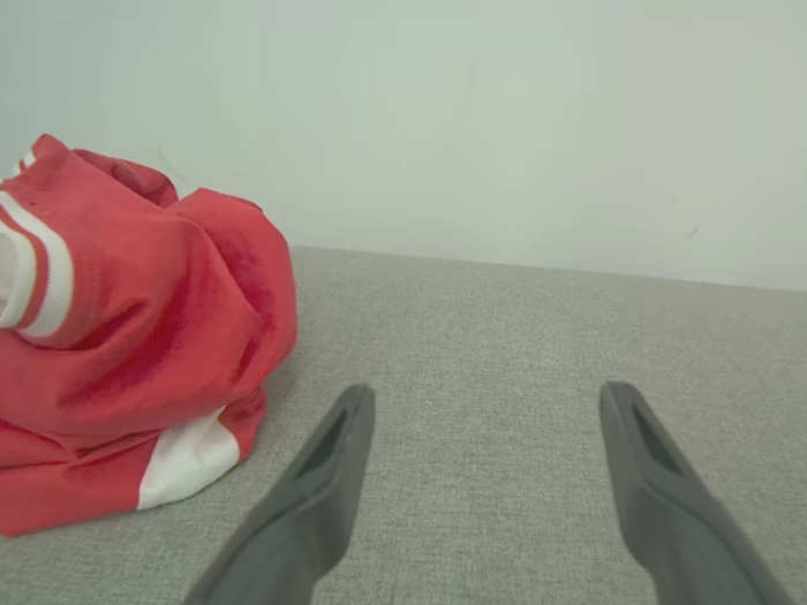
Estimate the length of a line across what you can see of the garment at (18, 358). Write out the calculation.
Real span ≈ 13.9 cm
Opposite edges: (18, 534), (20, 163)
Span in pixels = √((20 − 18)² + (534 − 163)²) = 371 px
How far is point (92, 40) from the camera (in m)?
0.523
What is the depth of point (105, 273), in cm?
17.4
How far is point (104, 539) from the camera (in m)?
0.204
